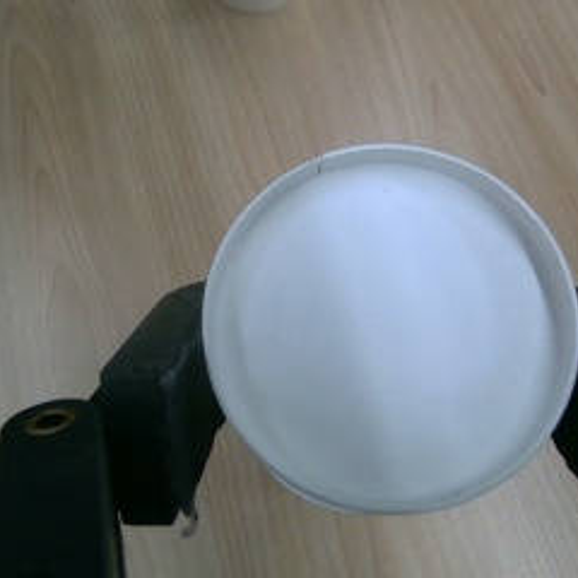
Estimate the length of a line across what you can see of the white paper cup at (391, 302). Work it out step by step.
Actual size ≈ 5.2 cm
Opposite edges: (391, 145), (391, 511)
Size in pixels = 511 - 145 = 366 px
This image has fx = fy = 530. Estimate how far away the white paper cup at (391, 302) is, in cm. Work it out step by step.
Distance = focal length · actual size / size in pixels = 530 · 5.2 / 366 = 7.5 cm
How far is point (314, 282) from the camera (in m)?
0.077
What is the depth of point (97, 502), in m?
0.054
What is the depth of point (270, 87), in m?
0.299
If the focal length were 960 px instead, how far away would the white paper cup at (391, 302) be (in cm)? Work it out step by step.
Distance = focal length · actual size / size in pixels = 960 · 5.2 / 366 = 13.6 cm
